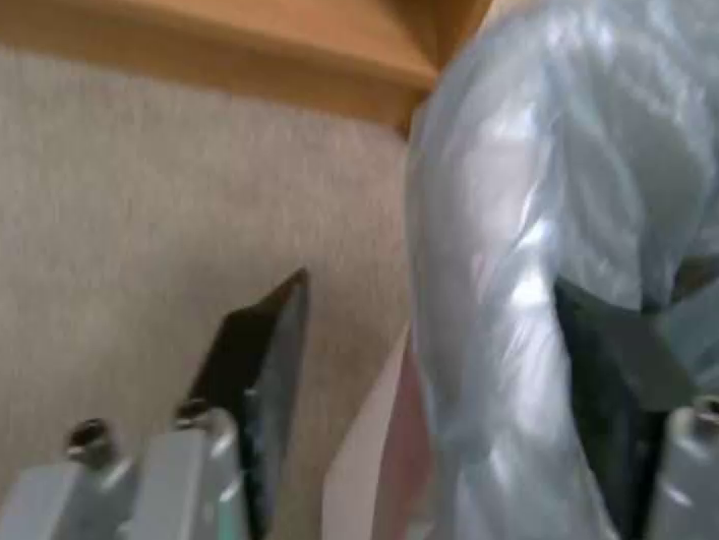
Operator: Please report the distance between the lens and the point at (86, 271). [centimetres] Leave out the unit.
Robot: 33.9
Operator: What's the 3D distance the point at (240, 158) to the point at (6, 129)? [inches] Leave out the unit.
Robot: 6.2
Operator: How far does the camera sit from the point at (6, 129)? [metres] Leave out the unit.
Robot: 0.356
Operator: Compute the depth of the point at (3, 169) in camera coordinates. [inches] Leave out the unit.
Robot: 13.6
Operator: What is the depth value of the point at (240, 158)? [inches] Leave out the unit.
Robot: 15.9
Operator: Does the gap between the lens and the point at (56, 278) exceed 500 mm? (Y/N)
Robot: N
